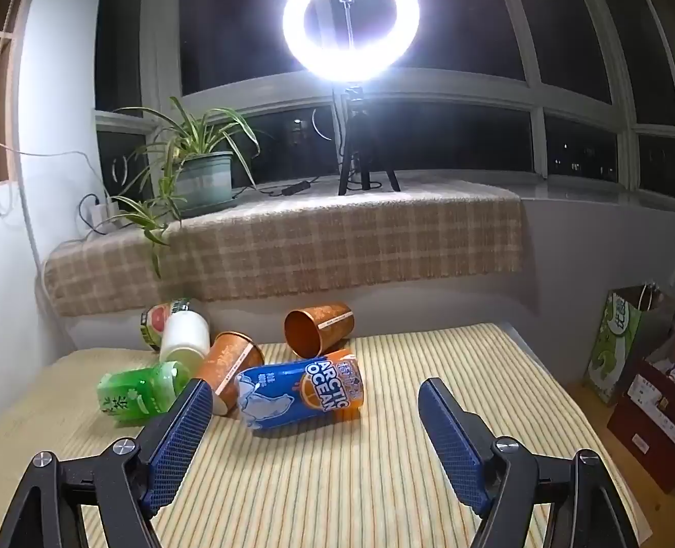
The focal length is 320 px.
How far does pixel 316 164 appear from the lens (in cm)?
113.3

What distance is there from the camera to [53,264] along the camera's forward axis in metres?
0.433

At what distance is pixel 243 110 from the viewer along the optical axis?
1.010 meters

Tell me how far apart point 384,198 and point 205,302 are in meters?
0.323

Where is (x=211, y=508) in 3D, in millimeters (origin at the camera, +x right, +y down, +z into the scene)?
(-103, 195, 193)

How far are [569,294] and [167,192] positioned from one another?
71.9 centimetres

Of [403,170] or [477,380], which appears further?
[403,170]

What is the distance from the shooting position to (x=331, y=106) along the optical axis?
1047 millimetres

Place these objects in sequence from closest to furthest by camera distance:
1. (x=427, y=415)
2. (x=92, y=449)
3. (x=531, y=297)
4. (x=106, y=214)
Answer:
1. (x=427, y=415)
2. (x=92, y=449)
3. (x=531, y=297)
4. (x=106, y=214)

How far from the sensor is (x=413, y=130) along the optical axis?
1092mm

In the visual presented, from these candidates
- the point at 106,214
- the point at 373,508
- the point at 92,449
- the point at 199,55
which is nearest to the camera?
the point at 373,508

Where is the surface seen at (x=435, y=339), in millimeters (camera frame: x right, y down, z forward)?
(140, 90, 426)

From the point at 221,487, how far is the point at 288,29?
696 millimetres

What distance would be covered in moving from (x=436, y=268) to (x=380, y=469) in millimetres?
312

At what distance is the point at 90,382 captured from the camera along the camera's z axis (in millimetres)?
355

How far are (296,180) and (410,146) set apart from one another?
455mm

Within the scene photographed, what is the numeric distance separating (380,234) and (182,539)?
1.411 feet

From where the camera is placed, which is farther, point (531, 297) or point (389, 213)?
point (531, 297)

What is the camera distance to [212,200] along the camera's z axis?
1.790 ft

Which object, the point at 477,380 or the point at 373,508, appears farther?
the point at 477,380

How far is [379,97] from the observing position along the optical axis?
1.036 metres

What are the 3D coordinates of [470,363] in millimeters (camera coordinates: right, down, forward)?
(169, 110, 361)

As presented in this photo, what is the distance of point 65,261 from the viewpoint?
43.4cm
